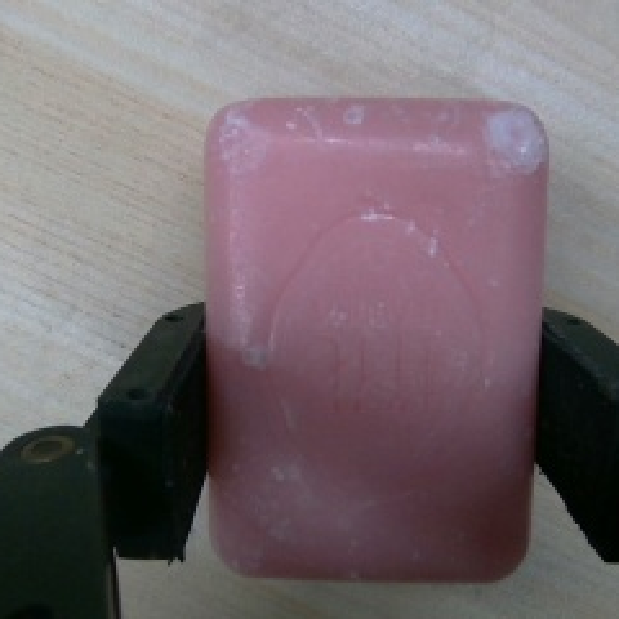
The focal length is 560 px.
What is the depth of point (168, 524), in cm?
7.2
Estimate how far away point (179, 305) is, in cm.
11.6
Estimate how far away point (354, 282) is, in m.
0.080
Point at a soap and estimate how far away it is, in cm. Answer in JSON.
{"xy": [375, 194], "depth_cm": 7.8}
